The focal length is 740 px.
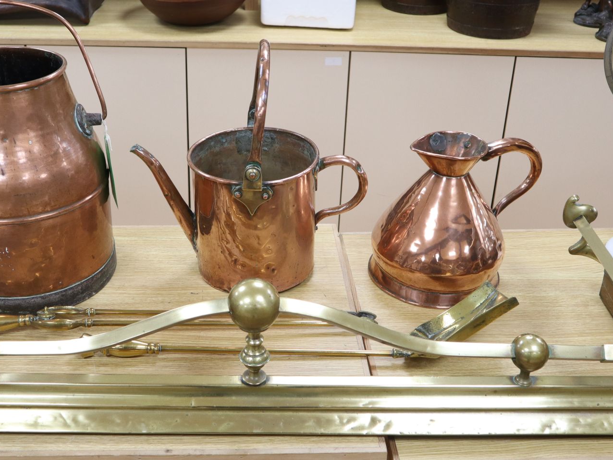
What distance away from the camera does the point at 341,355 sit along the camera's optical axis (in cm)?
99

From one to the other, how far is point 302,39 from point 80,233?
1.38m

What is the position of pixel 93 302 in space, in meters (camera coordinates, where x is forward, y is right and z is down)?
(1.09, -0.32, 0.11)

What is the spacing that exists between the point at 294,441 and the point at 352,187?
1.75 meters

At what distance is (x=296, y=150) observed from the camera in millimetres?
1123

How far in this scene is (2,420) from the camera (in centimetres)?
84

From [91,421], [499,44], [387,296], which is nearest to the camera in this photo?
[91,421]

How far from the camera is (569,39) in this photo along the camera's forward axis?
2353 mm

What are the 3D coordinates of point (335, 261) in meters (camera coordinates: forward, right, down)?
(1.23, 0.05, 0.05)

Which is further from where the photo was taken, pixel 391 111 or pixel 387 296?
pixel 391 111

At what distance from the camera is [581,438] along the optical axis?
0.89 m

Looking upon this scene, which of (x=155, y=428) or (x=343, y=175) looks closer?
(x=155, y=428)

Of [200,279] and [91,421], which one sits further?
[200,279]

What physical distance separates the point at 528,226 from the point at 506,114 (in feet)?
1.48

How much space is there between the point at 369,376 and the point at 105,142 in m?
0.50

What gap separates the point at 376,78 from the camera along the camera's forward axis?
230 cm

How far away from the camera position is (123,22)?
91.7 inches

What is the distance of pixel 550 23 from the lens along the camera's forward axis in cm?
248

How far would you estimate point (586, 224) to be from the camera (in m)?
1.13

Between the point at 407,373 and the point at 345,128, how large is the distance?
150cm

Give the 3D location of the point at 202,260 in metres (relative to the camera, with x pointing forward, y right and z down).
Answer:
(1.13, -0.16, 0.05)

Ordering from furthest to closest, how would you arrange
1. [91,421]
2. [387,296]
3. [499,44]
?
[499,44] > [387,296] > [91,421]

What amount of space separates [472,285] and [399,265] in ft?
0.36
